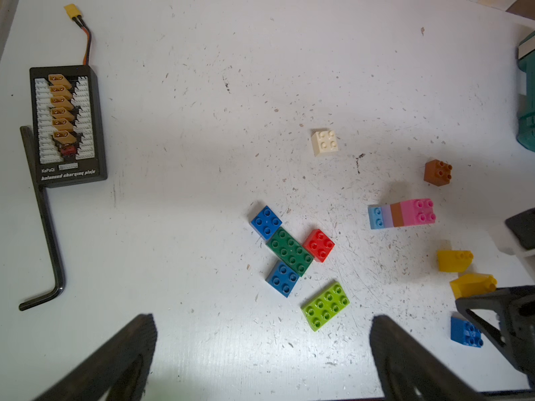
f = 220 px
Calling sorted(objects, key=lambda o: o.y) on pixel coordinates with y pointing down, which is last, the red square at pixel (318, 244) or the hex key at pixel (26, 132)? the red square
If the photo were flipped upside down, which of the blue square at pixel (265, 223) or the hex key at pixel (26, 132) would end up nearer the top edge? the blue square
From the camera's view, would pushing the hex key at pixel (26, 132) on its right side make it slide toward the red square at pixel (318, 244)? no
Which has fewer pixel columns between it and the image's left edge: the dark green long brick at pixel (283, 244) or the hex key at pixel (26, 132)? the hex key
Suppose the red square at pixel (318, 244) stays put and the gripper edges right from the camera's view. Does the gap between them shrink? yes
